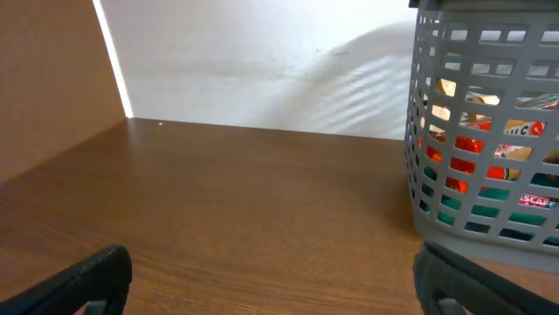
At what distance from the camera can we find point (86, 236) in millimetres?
355

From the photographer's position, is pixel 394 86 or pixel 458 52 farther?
pixel 394 86

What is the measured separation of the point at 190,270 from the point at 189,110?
0.467 m

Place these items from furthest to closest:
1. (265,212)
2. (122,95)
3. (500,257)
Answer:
(122,95), (265,212), (500,257)

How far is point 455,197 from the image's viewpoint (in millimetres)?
274

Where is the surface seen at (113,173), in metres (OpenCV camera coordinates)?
(-0.290, 0.027, 0.492)

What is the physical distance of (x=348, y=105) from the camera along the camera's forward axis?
59.1 cm

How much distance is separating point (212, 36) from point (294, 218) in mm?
429

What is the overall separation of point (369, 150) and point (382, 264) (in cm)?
28.5

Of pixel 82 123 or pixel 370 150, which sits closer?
pixel 370 150

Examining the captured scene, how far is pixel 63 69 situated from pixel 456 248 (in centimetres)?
73.5

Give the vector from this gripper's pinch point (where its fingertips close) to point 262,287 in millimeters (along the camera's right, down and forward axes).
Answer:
(-17, 98, 194)

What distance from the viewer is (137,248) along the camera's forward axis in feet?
1.102

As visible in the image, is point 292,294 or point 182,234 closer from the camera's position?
point 292,294

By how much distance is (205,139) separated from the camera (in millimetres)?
613

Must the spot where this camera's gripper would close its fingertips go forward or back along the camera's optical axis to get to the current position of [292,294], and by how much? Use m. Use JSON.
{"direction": "forward", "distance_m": 0.186}

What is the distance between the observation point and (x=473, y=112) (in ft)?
0.756

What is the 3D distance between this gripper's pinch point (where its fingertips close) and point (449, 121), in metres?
0.225

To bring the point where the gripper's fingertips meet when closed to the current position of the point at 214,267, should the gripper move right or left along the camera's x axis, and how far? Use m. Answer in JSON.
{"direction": "left", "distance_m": 0.072}

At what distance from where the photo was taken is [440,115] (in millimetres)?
266

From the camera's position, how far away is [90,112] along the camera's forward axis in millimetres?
631

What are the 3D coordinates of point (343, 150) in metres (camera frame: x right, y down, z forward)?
(0.124, -0.016, 0.557)

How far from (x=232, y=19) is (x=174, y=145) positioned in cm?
28.2

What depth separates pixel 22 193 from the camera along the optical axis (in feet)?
1.448

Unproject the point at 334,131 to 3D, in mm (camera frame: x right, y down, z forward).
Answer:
(120, -58, 625)

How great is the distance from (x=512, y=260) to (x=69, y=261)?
0.491m

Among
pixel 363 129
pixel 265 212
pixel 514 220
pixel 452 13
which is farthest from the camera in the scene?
pixel 363 129
